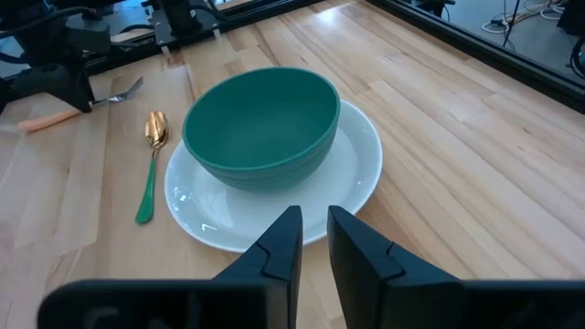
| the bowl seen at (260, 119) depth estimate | 0.348 m |
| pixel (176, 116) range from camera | 0.433 m |
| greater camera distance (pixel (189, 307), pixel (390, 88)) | pixel (390, 88) |
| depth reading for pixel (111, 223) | 0.316 m |
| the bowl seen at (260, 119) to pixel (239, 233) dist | 0.139 m |
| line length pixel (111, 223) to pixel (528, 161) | 0.433 m |
